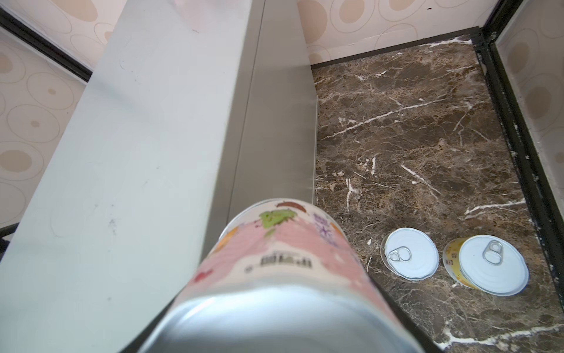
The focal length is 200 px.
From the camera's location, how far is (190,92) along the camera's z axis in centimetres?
16.1

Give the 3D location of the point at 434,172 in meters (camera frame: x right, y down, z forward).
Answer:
(0.307, -0.004, 0.397)

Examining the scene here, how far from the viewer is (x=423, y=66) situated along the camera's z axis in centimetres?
47.8

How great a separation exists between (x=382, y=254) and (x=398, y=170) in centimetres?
16.7

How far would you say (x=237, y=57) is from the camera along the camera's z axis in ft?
0.51

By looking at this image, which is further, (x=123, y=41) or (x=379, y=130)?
(x=379, y=130)

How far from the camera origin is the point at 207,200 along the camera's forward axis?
0.12 m

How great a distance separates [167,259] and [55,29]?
0.87 m

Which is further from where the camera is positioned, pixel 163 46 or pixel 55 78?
pixel 55 78

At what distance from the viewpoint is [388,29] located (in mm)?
514

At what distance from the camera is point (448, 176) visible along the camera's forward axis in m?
0.39

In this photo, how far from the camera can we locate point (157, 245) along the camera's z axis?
0.12 meters

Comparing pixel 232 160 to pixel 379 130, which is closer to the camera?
pixel 232 160

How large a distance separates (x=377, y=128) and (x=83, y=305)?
521mm

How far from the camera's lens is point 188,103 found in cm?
15.7

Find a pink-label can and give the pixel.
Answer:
(284, 253)

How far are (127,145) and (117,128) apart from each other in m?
0.03

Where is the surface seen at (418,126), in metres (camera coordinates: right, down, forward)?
(0.302, -0.100, 0.436)
